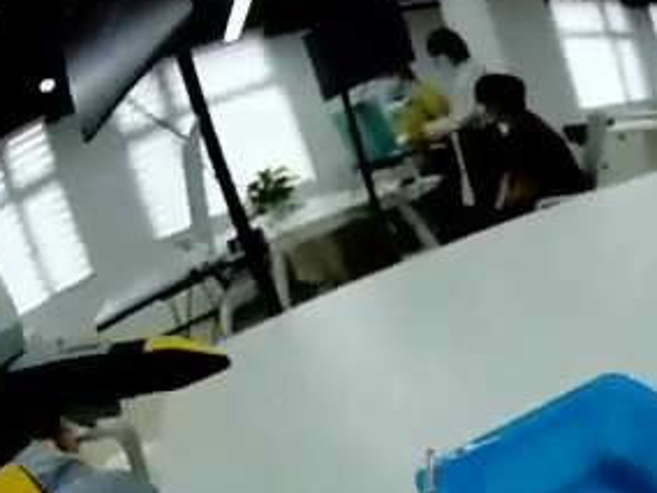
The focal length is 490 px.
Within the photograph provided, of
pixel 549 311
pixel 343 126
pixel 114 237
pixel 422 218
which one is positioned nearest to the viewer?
pixel 549 311

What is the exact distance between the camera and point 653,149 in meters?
2.501

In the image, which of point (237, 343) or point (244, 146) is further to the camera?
point (244, 146)

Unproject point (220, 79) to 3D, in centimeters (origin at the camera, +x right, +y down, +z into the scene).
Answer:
(-101.7, -155.2, 426.1)

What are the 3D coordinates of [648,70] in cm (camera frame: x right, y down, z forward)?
(364.8, -237.6, 474.2)

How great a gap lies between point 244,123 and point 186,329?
187.0 centimetres

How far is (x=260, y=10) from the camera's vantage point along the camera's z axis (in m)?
4.178

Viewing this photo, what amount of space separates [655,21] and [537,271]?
6257 millimetres

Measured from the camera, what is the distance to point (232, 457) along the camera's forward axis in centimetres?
37.9

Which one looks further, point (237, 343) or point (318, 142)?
point (318, 142)

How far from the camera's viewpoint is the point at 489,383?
35.0 centimetres

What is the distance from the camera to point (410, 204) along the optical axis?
2.319m

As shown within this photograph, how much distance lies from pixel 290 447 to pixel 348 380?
0.103 meters

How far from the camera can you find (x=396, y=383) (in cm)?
40.5

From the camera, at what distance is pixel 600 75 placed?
4.635 meters

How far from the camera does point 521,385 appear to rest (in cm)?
33.1

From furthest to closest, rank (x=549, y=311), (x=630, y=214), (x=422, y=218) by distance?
(x=422, y=218) → (x=630, y=214) → (x=549, y=311)

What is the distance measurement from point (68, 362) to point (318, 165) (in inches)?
170.09

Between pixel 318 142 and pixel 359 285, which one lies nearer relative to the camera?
pixel 359 285

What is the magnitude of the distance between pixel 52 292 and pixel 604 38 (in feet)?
20.438

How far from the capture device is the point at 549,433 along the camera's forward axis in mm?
208

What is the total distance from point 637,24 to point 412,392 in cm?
633.3

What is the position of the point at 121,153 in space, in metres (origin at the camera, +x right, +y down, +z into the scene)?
(-1.859, -0.894, 4.076)
